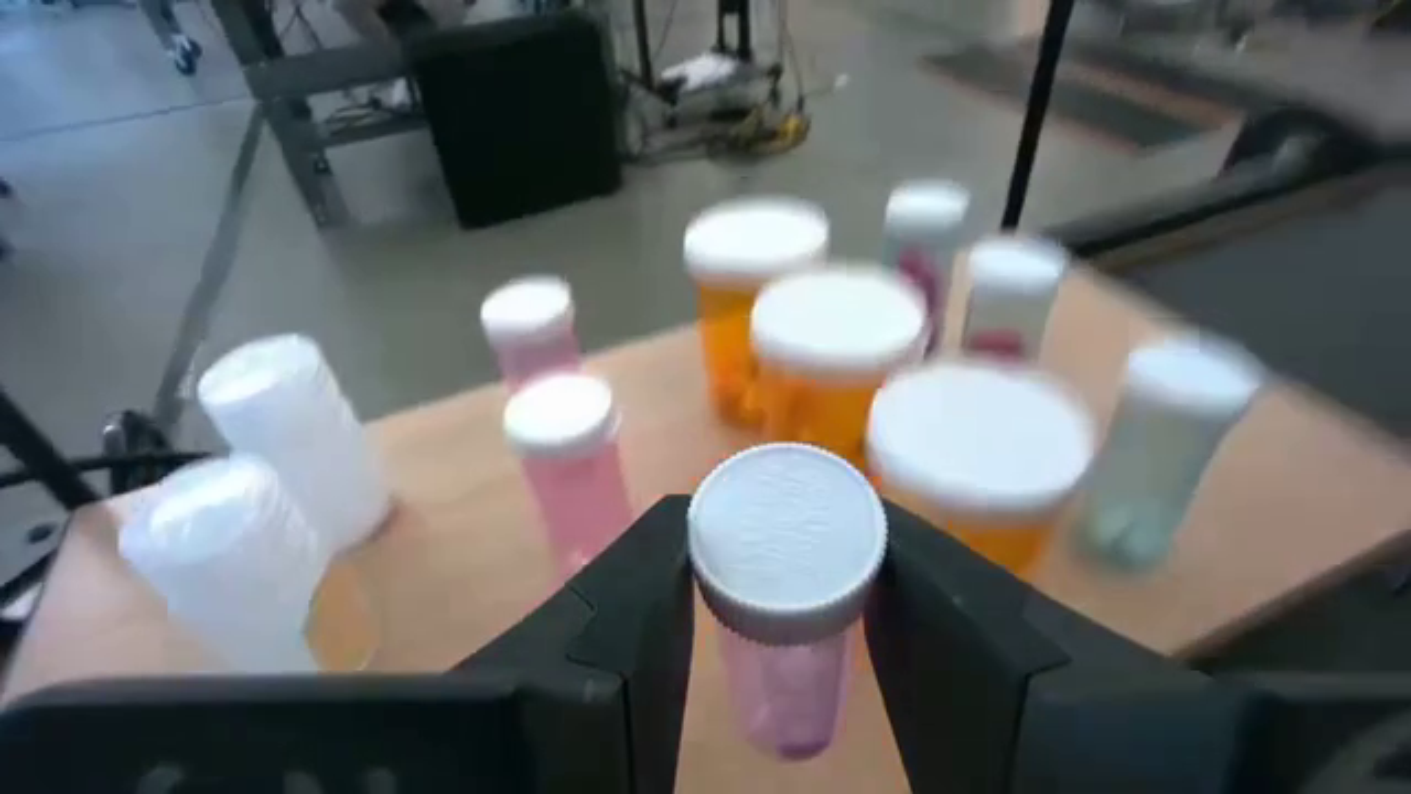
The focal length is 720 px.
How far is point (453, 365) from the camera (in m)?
1.912
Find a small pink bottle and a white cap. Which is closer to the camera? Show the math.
Small pink bottle: at (561, 411), depth ~ 17.4 cm
White cap: at (785, 519), depth ~ 9.3 cm
Compare the depths: 9.3 < 17.4
Closer to the camera: white cap
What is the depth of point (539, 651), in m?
0.062
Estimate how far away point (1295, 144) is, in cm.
47.5
